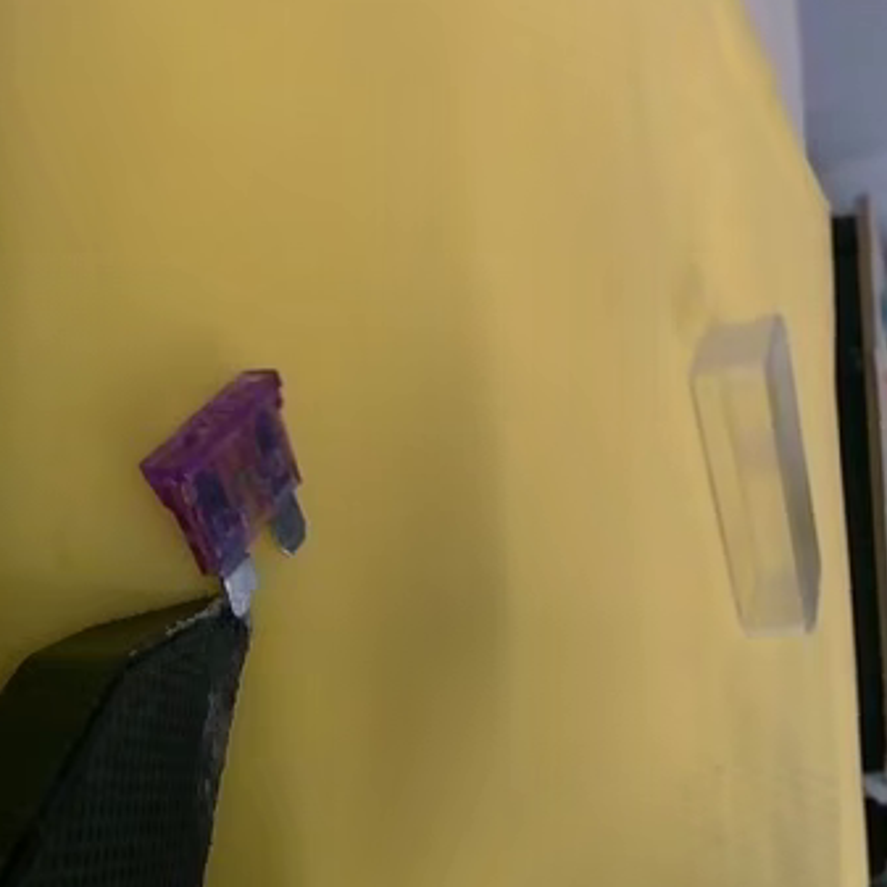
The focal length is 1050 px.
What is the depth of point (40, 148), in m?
0.085
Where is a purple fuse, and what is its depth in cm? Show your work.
Location: (227, 472)
Opposite edges: (199, 408), (289, 553)
Apparent span = √((289 - 199)² + (553 - 408)²) = 171 px
Real span ≈ 1.7 cm
Distance = focal length × real span / apparent span = 1050 × 1.7 / 171 = 10.4 cm
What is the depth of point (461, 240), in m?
0.152
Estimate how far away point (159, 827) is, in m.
0.076
